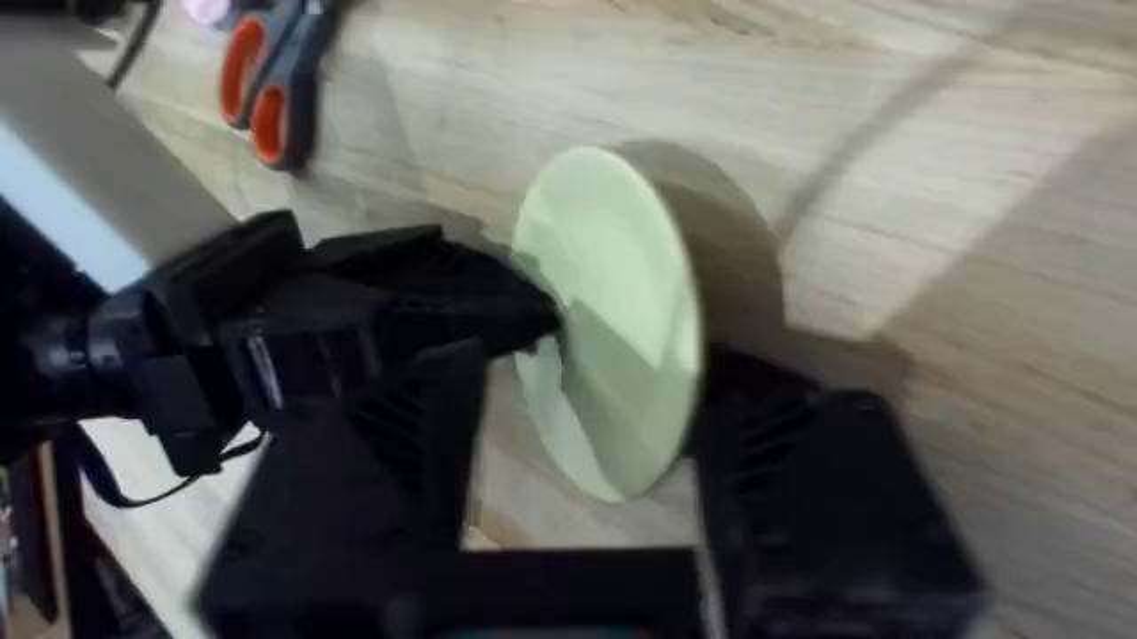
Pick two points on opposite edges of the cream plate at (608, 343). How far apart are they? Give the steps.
Real size ≈ 11.1 cm
Edge pixels: (606, 149), (612, 500)
Size in pixels = √((612 − 606)² + (500 − 149)²) = 351 px
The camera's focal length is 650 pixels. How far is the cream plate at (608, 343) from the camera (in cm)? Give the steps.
Distance = focal length × real size / size in pixels = 650 × 11.1 / 351 = 20.6 cm
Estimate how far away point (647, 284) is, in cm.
18.7
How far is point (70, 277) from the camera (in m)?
0.232
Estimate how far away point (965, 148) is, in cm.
16.1
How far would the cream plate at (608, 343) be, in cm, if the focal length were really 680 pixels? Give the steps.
Distance = focal length × real size / size in pixels = 680 × 11.1 / 351 = 21.5 cm
